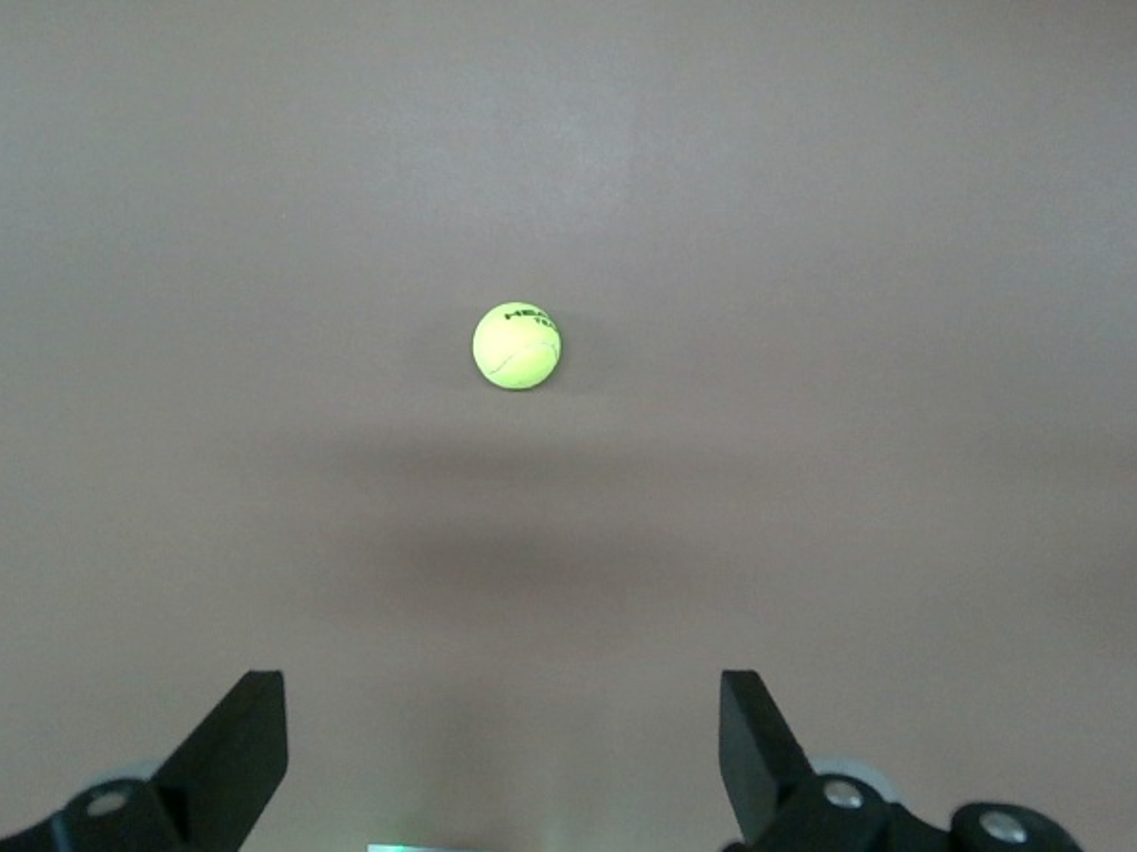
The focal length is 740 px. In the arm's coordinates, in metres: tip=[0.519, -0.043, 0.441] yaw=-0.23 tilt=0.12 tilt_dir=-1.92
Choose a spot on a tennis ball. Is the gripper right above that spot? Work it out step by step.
Tennis ball: pixel (518, 345)
Where the gripper would land: (545, 378)
Gap right in the image: about -0.019 m
Gap up in the image: about 0.027 m
Image right, in the arm's axes = (cos(yaw), sin(yaw)) = (cos(-0.23), sin(-0.23)) = (0.974, -0.228)
Image up, in the arm's axes = (-sin(yaw), cos(yaw)) = (0.228, 0.974)
Move = gap right * image right + gap up * image up = -0.019 * (0.974, -0.228) + 0.027 * (0.228, 0.974) = (-0.012, 0.031) m
New position = tip + move = (0.519, -0.043) + (-0.012, 0.031) = (0.507, -0.012) m
Distance to move = sqrt((-0.012)^2 + 0.031^2) = 0.033 m
Lined up (within 0.02 m)? 0.033 >= 0.02, so no
